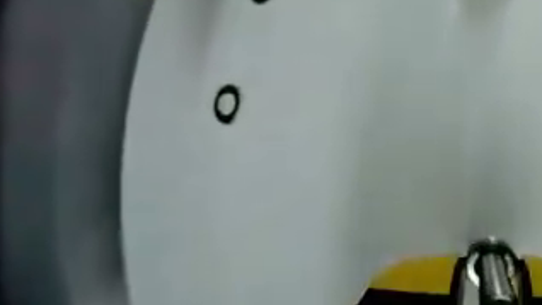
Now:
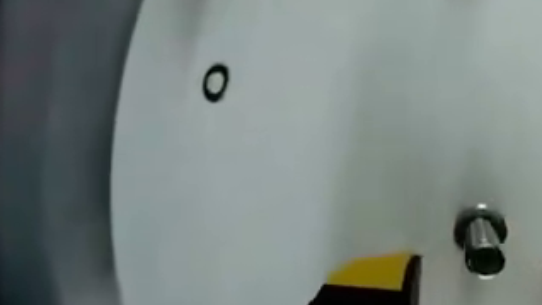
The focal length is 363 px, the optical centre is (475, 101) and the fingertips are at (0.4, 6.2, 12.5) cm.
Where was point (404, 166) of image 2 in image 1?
[418, 187]
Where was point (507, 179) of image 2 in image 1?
[516, 198]
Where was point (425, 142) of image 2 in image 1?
[438, 165]
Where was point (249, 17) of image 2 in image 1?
[261, 37]
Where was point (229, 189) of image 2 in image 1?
[242, 210]
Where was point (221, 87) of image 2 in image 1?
[232, 108]
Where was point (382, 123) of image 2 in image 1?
[396, 147]
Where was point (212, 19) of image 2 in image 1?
[222, 38]
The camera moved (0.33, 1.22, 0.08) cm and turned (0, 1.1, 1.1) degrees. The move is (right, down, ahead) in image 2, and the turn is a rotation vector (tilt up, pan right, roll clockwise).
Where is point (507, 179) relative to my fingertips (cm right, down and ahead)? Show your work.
Match in image 1: (516, 198)
Lens distortion: too large to triangulate
Estimated depth ~ 13.9 cm
Right of the camera = (x - centre x) * depth / focal length = (507 - 475) * 13.9 / 363 = 1.2 cm
Down from the camera = (y - centre y) * depth / focal length = (179 - 101) * 13.9 / 363 = 3.0 cm
Offset = (right, down, depth) - fingertips = (1.2, 3.0, 13.9) - (0.4, 6.2, 12.5) = (0.8, -3.2, 1.4) cm
Would the fingertips close on that exact spot? no
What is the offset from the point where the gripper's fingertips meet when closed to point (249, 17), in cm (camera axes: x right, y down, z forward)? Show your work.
Match in image 1: (261, 37)
Lens distortion: too large to triangulate
Estimated depth ~ 15.3 cm
Right of the camera ~ -11.4 cm
Down from the camera ~ -4.2 cm
Offset = (right, down, depth) - fingertips = (-11.4, -4.2, 15.3) - (0.4, 6.2, 12.5) = (-11.8, -10.4, 2.8) cm
Would the fingertips close on that exact spot? no
